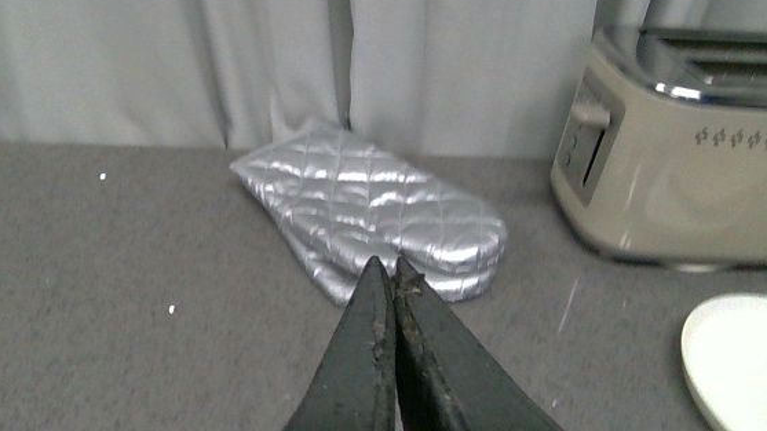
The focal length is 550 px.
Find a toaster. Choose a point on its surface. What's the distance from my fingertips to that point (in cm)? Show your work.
Where the fingertips would meet: pixel (383, 263), depth ≈ 10.2 cm
Toaster: pixel (660, 168), depth ≈ 45.4 cm
Forward = object depth − fingertip depth = 45.4 − 10.2 = 35.2 cm
Right of the fingertips ≈ 26.6 cm
Down from the fingertips ≈ -1.4 cm
Straight-line distance = √(forward² + right² + down²) = √(35.2² + 26.6² + (-1.4)²) = 44.1 cm
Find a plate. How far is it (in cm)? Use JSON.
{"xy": [727, 328], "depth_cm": 44.5}
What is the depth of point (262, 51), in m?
0.618
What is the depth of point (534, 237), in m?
0.556
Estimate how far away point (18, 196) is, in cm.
58.3
